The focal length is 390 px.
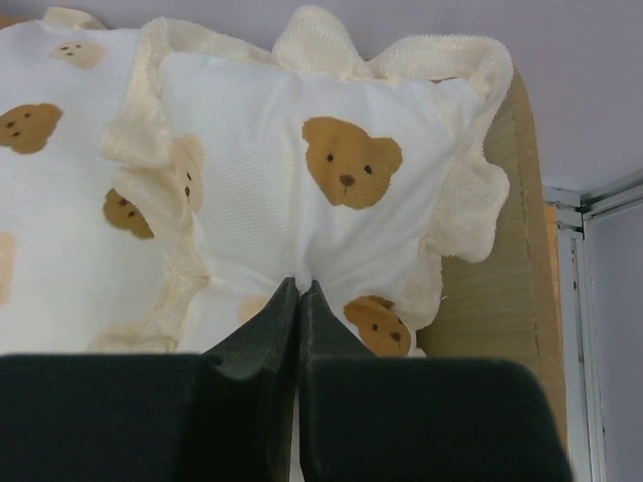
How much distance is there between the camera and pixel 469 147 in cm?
18.1

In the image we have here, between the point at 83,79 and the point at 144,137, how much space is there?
124 millimetres

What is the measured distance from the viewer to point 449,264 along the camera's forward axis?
0.261 metres

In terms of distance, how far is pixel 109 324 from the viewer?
202mm

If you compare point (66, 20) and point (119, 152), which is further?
point (66, 20)

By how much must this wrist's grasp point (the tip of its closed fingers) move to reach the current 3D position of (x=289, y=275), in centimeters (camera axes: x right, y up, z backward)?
(-0.4, 0.5, 0.0)

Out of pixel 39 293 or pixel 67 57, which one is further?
pixel 67 57

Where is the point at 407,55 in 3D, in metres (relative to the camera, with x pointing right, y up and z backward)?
(0.041, 0.084, -0.178)

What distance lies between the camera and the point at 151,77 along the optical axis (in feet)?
0.551

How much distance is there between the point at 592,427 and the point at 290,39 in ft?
1.785

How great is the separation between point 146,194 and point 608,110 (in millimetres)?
427

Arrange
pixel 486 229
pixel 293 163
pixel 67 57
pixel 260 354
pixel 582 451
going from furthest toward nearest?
pixel 582 451 > pixel 67 57 > pixel 486 229 > pixel 293 163 > pixel 260 354

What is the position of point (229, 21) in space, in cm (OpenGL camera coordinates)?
(-7.4, 18.0, -32.2)

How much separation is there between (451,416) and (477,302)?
0.712 ft

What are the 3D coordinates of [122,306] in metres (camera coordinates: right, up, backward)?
(-0.103, -0.036, -0.203)

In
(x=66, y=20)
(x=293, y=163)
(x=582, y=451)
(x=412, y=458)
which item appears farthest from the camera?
(x=582, y=451)

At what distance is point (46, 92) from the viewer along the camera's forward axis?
0.773ft

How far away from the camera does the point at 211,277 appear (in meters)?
0.168

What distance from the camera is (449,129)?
0.527 ft

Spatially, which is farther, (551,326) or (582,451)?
(582,451)

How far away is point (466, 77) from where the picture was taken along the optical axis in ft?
0.581

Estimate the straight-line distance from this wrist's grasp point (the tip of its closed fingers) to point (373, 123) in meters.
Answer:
0.070

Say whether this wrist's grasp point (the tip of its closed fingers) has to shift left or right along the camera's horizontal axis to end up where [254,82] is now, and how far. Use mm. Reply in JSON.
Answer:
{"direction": "left", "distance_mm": 19}

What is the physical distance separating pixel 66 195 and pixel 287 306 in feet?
0.537

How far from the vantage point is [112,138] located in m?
0.163

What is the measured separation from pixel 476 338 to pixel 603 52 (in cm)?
26.5

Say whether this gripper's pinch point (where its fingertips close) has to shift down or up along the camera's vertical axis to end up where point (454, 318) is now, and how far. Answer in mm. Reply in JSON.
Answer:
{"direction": "down", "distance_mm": 32}
